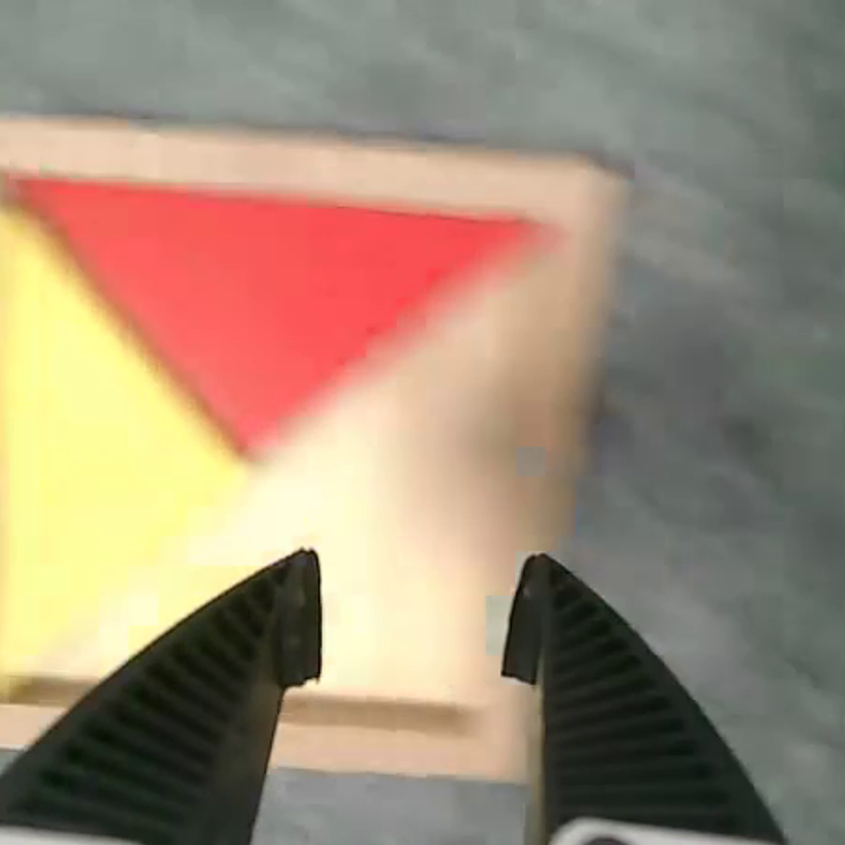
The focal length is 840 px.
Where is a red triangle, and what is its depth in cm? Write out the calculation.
Position in the image: (257, 296)
Endpoints: (253, 449), (276, 197)
Span in pixels = √((276 - 253)² + (449 - 197)²) = 253 px
Physical span ≈ 4.8 cm
Depth = focal length × physical span / span in pixels = 840 × 4.8 / 253 = 15.9 cm
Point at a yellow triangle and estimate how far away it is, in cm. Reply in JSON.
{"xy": [103, 464], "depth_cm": 16.7}
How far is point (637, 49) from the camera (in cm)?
15.8
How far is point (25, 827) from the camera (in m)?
0.076
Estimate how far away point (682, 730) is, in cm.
9.2
